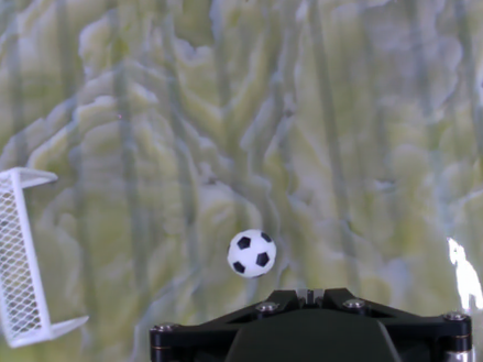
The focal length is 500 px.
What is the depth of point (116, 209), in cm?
38.4
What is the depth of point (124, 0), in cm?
40.1
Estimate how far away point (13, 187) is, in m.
0.319
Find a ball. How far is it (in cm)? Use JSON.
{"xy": [252, 247], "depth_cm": 35.3}
